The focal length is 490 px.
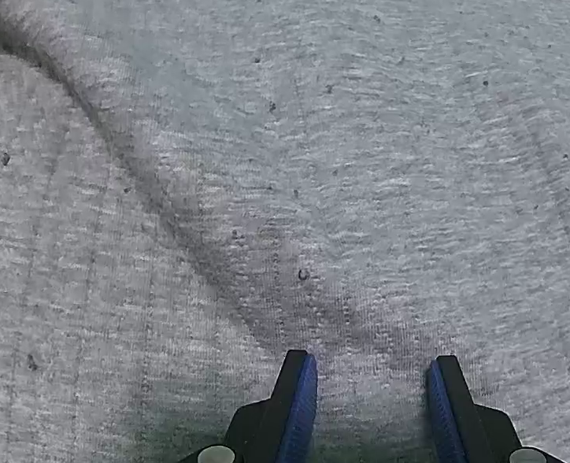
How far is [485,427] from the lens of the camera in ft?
0.270

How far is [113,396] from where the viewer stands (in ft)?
0.328

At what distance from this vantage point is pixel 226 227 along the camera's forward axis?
0.399 feet

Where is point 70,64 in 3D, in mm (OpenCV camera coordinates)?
(-69, -51, 136)

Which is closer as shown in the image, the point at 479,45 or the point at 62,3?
the point at 62,3

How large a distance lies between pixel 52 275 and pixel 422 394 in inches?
3.77

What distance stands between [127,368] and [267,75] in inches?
3.90

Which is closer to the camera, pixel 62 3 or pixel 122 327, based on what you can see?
pixel 122 327

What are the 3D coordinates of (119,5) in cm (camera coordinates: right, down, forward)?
(-6.5, -8.4, 16.2)

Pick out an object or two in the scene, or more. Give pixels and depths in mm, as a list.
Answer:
- grey sweatshirt (330, 111): 149 mm

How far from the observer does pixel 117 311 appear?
0.361ft

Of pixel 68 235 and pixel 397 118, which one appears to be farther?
pixel 397 118

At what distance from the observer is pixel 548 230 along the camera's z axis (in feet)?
0.465

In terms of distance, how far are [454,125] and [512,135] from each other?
0.082ft

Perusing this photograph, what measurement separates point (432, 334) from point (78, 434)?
0.293 feet

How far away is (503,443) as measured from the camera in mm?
77

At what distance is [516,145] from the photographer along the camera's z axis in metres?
0.159

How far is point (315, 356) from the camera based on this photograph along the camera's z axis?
11.1 cm
